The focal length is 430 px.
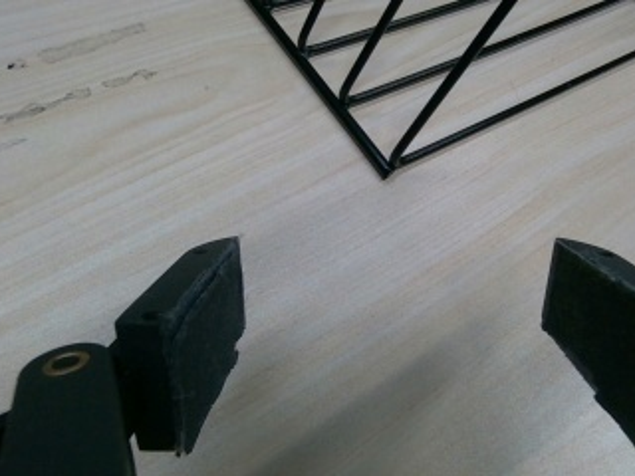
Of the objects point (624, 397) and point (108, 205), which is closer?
point (624, 397)

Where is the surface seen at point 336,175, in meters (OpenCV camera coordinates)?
(0.007, -0.022, 0.151)

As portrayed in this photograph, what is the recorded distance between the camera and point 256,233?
0.139 m

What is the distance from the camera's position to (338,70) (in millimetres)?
176

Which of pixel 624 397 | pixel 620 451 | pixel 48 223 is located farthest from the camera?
pixel 48 223

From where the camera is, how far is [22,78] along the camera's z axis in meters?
0.165

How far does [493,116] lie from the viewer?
16.9 cm

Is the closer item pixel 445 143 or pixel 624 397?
pixel 624 397

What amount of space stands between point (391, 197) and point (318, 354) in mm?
60

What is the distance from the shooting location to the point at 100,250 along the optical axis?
0.134m

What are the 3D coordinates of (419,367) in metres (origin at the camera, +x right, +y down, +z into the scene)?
(0.029, 0.037, 0.121)

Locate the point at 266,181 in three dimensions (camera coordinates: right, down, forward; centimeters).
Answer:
(-1.7, -1.9, 14.9)

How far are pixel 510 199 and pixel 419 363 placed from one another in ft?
0.232

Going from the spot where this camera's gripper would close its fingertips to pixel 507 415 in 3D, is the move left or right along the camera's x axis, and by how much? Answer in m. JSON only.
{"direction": "right", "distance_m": 0.033}

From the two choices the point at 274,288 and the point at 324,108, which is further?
the point at 324,108

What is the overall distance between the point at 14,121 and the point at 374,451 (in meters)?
0.157

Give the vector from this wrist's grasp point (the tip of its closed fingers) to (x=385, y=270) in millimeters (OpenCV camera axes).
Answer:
(2, 3, 23)

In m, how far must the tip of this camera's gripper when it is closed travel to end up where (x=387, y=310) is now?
0.022

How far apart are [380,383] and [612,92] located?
16.8 cm

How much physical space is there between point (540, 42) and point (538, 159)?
2.85 inches

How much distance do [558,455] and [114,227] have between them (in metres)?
0.145

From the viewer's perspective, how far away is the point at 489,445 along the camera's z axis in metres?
0.112

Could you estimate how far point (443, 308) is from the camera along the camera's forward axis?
130 mm

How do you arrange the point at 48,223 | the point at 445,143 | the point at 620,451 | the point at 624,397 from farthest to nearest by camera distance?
the point at 445,143 → the point at 48,223 → the point at 620,451 → the point at 624,397

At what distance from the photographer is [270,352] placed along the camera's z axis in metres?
0.122

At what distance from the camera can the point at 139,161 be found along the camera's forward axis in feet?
0.492

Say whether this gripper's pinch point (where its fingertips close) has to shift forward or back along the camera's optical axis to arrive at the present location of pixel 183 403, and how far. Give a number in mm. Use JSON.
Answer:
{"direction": "back", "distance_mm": 45}
